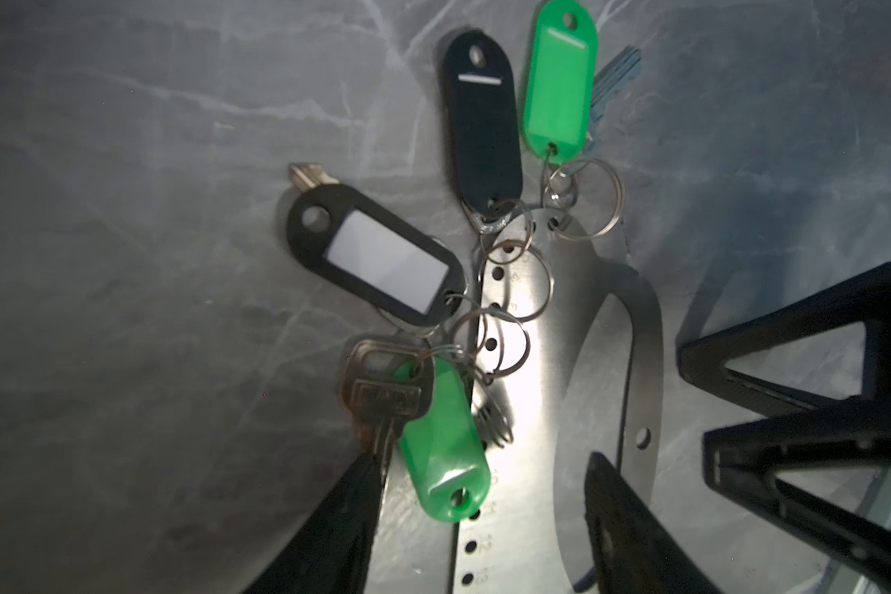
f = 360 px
Checking alignment: is the bare key at <382, 394> within 10 mm of the gripper's pointing line? Reply YES or NO.
NO
From the camera's view, does the green-tagged key at <443, 444> sit left or right of the gripper?
left
Is it true that advancing the gripper 20 mm would make its fingertips overshoot the green-tagged key at <443, 444>? Reply YES or NO.
YES
